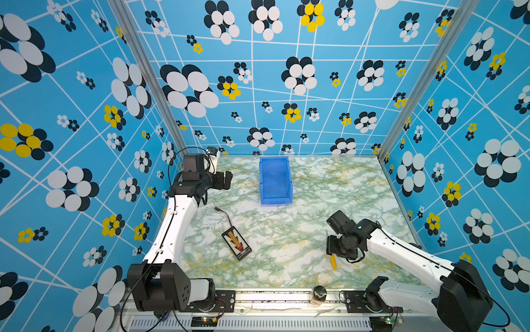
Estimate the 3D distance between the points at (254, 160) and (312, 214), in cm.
46.5
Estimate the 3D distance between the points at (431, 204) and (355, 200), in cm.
30.5
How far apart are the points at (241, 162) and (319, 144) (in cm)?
47.5
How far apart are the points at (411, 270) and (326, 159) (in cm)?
79.2
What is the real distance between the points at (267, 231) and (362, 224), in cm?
45.0
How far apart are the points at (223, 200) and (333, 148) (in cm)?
71.1
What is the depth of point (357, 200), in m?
1.031
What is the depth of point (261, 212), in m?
0.992
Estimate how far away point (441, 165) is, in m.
0.830
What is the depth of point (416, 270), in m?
0.470
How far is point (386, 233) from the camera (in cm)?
55.3
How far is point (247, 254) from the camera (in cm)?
85.9
